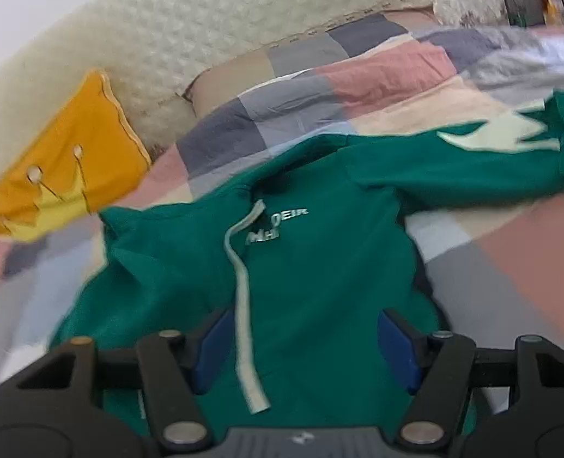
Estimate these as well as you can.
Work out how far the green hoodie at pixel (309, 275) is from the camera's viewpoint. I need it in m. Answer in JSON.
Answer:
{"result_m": 0.406}
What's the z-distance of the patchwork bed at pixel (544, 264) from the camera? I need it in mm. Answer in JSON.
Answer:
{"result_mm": 320}
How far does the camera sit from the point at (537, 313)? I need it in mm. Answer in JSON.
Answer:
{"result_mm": 282}
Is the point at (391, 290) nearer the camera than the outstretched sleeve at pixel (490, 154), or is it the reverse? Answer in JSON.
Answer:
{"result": "point at (391, 290)"}
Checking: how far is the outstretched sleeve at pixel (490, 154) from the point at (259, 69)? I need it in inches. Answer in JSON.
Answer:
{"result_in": 23.8}
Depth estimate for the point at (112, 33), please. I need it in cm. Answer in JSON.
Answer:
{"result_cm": 92.6}
